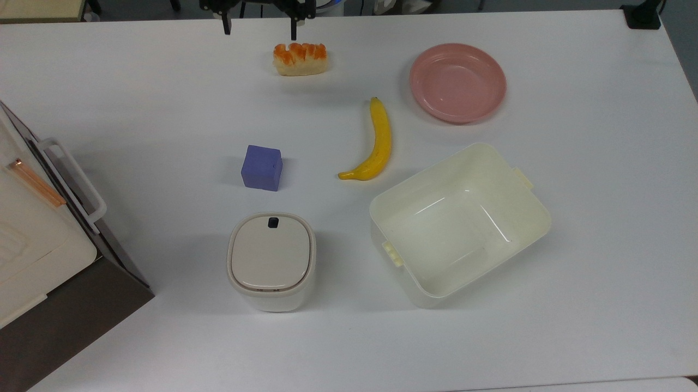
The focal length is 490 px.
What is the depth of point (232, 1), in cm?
62.2
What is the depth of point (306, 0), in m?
0.626
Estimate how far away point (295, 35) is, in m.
0.687
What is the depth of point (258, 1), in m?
0.629
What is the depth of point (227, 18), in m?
0.665
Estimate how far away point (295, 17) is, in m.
0.650
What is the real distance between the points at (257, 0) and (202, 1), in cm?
7.2
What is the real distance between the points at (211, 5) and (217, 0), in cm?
1.0
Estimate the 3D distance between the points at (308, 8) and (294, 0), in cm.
2.8
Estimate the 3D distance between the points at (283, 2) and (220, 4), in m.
0.084
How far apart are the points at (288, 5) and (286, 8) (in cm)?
0.5
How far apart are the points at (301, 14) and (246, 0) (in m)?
0.073
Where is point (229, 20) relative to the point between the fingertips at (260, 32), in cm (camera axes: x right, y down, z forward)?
-4.1, -1.2, -1.3
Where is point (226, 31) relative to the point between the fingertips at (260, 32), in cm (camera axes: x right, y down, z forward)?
-4.5, 0.4, -1.6
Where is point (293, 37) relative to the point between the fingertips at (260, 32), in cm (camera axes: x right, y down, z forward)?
4.7, 1.0, -0.6
